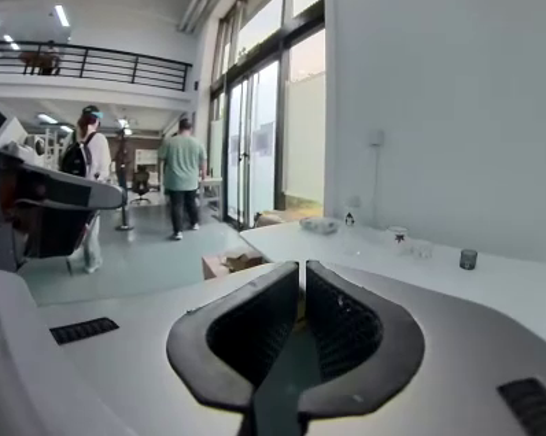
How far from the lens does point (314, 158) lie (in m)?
1.849

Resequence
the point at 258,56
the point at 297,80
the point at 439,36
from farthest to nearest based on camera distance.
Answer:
the point at 258,56, the point at 297,80, the point at 439,36

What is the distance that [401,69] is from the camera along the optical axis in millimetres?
767

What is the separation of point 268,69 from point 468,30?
7.696ft

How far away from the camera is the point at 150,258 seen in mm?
2344

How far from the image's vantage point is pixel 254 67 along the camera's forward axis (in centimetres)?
246.3

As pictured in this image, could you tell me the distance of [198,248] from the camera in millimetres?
2684

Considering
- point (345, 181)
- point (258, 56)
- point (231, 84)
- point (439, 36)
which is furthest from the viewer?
point (231, 84)

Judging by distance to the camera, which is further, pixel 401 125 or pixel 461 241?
pixel 401 125

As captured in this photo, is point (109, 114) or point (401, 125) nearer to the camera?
point (401, 125)

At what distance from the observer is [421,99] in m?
0.736

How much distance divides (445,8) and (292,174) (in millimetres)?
1888

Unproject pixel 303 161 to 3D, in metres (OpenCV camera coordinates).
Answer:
(0.305, -0.561, 1.990)

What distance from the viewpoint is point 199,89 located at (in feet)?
12.432

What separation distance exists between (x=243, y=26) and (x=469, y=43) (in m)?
3.827

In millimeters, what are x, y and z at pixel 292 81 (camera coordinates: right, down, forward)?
(192, -1490, 1943)

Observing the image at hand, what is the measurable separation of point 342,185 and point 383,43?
92.0 cm

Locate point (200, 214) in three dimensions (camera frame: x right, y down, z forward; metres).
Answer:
(-1.347, -0.033, 3.898)

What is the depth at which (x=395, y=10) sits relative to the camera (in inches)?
25.76

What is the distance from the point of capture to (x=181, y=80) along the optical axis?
14.415ft

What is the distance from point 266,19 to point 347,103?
8.017 feet

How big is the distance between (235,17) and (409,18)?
13.181 feet

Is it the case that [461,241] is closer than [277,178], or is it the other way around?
[461,241]
